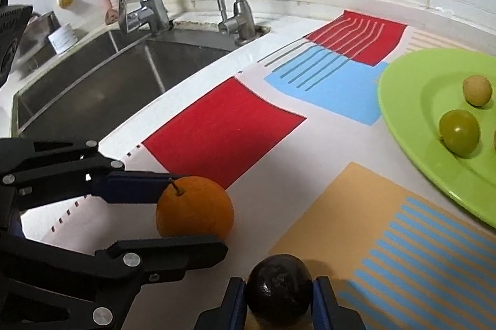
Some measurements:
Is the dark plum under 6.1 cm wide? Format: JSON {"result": true}
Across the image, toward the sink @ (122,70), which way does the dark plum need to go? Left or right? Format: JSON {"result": "left"}
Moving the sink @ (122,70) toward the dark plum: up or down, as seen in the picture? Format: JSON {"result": "down"}
